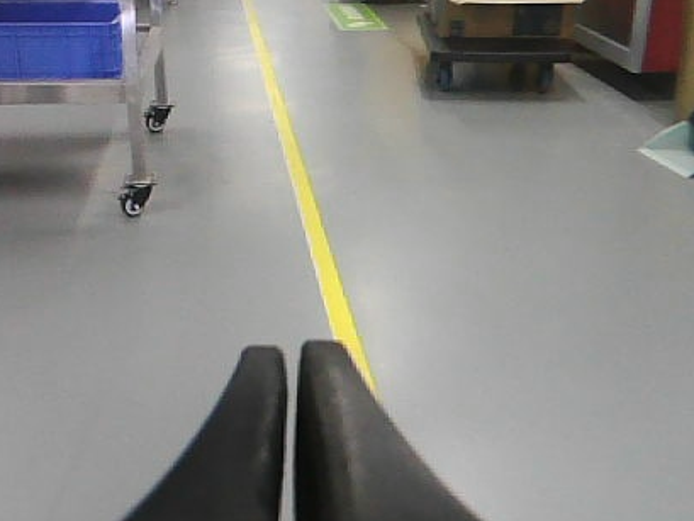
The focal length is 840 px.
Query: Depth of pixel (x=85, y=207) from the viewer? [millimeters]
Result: Depth: 2431mm.
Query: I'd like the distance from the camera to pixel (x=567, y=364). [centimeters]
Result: 184.5cm or so.
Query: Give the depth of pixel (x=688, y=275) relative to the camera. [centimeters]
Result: I'd estimate 222.4cm.
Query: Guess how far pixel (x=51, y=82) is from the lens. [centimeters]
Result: Estimated at 219.8cm.
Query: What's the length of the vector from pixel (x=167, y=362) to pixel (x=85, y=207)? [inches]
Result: 33.5in or so.
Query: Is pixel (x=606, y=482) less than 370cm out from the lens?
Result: Yes.
